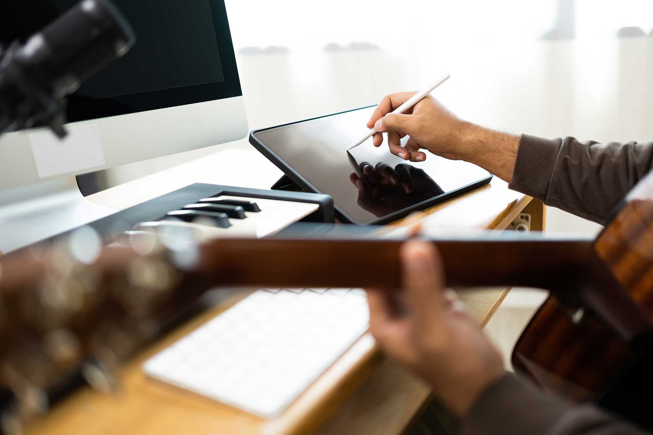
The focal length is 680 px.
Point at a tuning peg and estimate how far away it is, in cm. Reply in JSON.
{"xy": [100, 377], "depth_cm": 44.3}
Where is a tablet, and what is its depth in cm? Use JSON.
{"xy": [345, 168], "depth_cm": 84.2}
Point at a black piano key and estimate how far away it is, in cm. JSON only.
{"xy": [197, 215], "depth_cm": 67.0}
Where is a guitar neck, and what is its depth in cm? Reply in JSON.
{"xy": [384, 262], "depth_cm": 50.1}
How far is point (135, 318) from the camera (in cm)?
44.9
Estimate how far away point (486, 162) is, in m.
0.905
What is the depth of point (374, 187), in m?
0.816
